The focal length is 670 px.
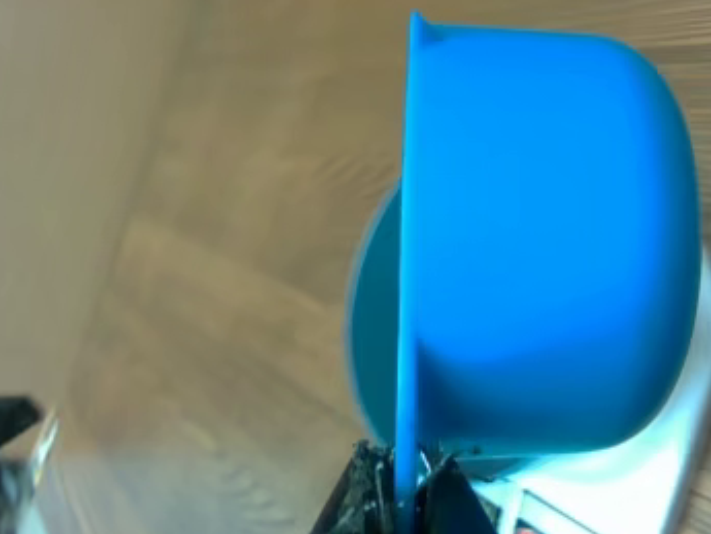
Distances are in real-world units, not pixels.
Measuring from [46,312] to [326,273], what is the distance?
555 millimetres

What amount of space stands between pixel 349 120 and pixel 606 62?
51.2 cm

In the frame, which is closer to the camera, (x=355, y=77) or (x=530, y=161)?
(x=530, y=161)

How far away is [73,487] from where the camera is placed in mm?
880

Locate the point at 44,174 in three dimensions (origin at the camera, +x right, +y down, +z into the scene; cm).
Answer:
(-40.1, -12.2, 90.6)

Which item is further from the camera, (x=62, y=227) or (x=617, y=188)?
(x=62, y=227)

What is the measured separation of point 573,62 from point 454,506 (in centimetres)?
7.2

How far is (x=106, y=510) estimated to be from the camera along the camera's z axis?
0.78 metres

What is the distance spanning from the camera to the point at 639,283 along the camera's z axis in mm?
95

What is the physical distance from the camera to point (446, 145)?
0.10 meters

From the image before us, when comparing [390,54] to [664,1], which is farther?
[390,54]

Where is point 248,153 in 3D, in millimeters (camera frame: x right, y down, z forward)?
(-116, -126, 750)

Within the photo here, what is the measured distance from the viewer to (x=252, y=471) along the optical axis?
0.58 meters

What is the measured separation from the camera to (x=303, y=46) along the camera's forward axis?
28.12 inches

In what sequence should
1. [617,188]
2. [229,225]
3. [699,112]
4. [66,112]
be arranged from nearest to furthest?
[617,188]
[699,112]
[229,225]
[66,112]

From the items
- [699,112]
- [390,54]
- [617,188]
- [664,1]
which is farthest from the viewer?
[390,54]

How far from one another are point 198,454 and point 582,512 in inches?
16.99

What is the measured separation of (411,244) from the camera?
0.307 feet

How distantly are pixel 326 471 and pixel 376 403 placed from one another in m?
0.18

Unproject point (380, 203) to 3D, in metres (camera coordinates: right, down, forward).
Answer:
(0.022, -0.052, 0.537)

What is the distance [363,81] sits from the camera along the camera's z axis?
604 mm

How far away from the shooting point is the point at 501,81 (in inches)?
4.01

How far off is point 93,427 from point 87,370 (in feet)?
0.33
